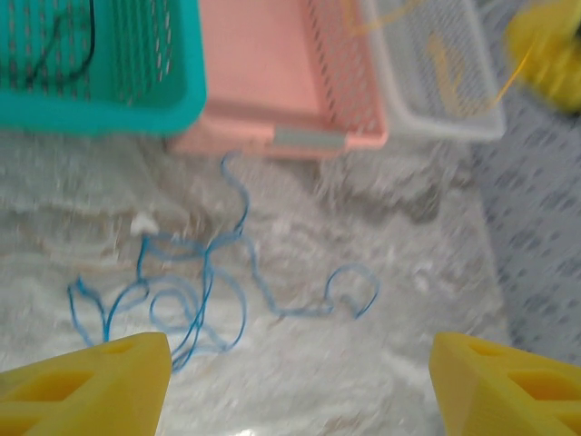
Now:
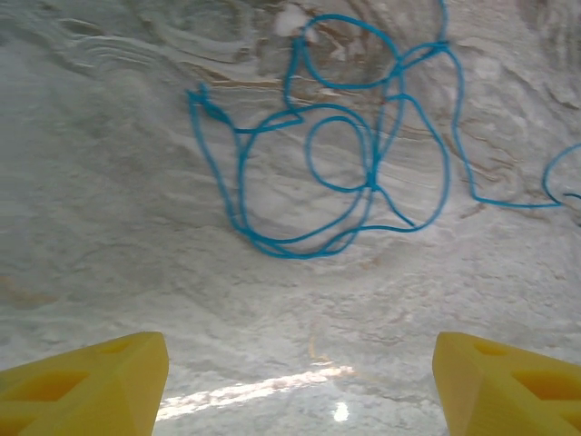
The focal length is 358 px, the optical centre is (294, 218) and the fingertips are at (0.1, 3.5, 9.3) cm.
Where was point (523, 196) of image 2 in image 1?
[312, 304]
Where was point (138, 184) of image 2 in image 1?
[32, 351]
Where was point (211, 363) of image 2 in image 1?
out of view
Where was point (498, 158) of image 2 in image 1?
[292, 283]
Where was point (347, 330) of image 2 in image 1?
[189, 421]
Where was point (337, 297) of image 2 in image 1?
[180, 399]
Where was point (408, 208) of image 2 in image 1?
[229, 328]
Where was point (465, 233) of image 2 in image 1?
[272, 337]
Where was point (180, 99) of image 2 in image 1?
[62, 288]
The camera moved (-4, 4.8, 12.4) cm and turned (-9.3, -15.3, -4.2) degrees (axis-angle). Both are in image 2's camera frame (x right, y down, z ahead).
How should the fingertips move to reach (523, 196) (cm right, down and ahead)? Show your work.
In image 1: (312, 304)
Lens distortion: small
With the camera's turn undone = (312, 304) rotated by (9.3, 15.3, 4.2) degrees = (405, 251)
Disparity in x = 405 - 523 = -118 px
Pixels from centre = 405 - 294 = 111 px
Depth = (focal length * move right - pixels from centre * move ahead) / disparity = (358 * (-4) - 111 * 12.4) / (-118) = (-1432 - 1376.4) / (-118) = -2808.4 / (-118) = 23.8 cm
Right of the camera ≈ 15.4 cm
Down from the camera ≈ -1.5 cm
Offset = (right, down, depth) - fingertips = (15.4, -1.5, 23.8) - (0.1, 3.5, 9.3) = (15.3, -5.0, 14.5) cm
Between the fingers? no
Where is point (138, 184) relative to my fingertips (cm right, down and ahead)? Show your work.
In image 1: (32, 351)
Lens distortion: small
With the camera's turn undone = (32, 351) rotated by (9.3, 15.3, 4.2) degrees = (159, 262)
Disparity in y = 262 - 184 = 78 px
Pixels from centre = 262 - 218 = 44 px
Depth = (focal length * move down - pixels from centre * move ahead) / disparity = (358 * 4.8 - 44 * 12.4) / 78 = (1718.4 - 545.6) / 78 = 1172.8 / 78 = 15.0 cm
Right of the camera = (x - centre x) * depth / focal length = (138 - 294) * 15.0 / 358 = -6.5 cm
Down from the camera = (y - centre y) * depth / focal length = (184 - 218) * 15.0 / 358 = -1.4 cm
Offset = (right, down, depth) - fingertips = (-6.5, -1.4, 15.0) - (0.1, 3.5, 9.3) = (-6.6, -4.9, 5.7) cm
Between the fingers? no
